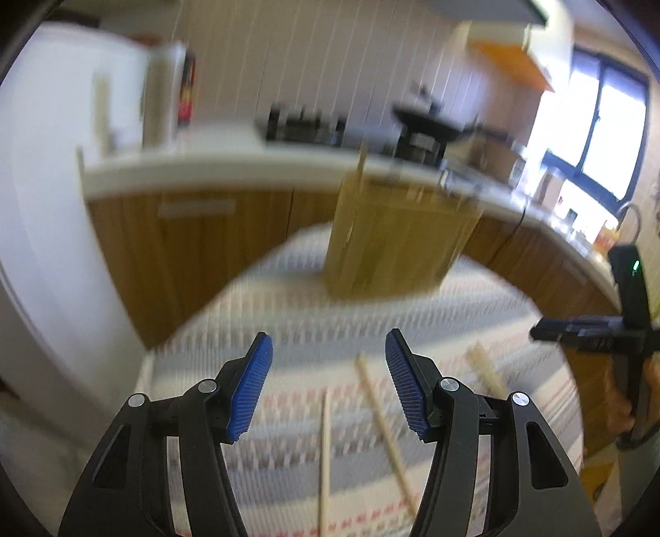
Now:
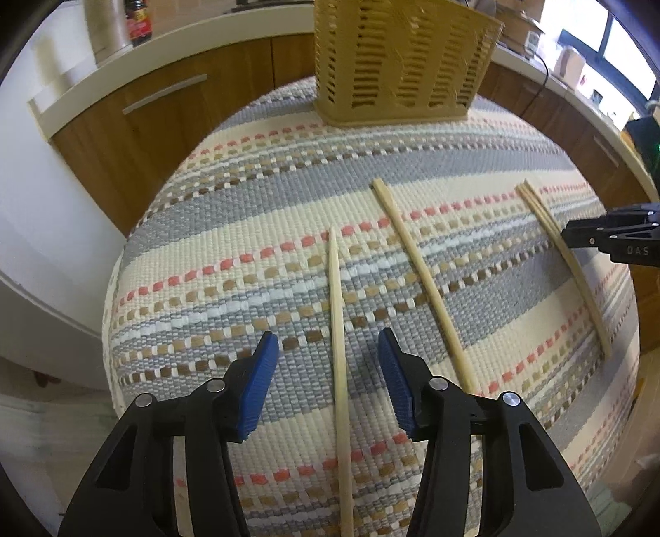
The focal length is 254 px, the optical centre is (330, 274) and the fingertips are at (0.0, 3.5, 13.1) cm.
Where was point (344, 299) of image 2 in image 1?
[330, 436]
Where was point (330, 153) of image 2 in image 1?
[331, 324]
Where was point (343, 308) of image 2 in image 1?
[330, 441]
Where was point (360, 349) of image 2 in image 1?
[338, 468]
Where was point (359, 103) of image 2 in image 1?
[358, 282]
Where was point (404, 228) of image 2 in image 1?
[374, 392]
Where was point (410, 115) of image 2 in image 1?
[395, 292]
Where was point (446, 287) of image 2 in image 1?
[397, 433]
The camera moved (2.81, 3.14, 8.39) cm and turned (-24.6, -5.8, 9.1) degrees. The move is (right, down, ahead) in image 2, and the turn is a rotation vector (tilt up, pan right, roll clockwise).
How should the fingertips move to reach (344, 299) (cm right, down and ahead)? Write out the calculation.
Same point in image 1: (330, 436)
Lens distortion: too large to triangulate
Estimated depth ≈ 14.0 cm
Right of the camera = (x - centre x) · depth / focal length = (344 - 330) · 14.0 / 254 = 0.8 cm
Down from the camera = (y - centre y) · depth / focal length = (299 - 274) · 14.0 / 254 = 1.4 cm
Offset = (right, down, depth) - fingertips = (0.8, 1.4, 14.0) - (0.0, 3.5, 13.1) = (0.8, -2.1, 0.9) cm
Between the fingers? maybe
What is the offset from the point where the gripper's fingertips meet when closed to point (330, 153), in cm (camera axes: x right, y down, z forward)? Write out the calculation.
Same point in image 1: (331, 324)
Lens distortion: too large to triangulate
Estimated depth ≈ 19.1 cm
Right of the camera ≈ 0.0 cm
Down from the camera ≈ -9.9 cm
Offset = (right, down, depth) - fingertips = (0.0, -9.9, 19.1) - (0.0, 3.5, 13.1) = (0.0, -13.4, 6.0) cm
Between the fingers? no
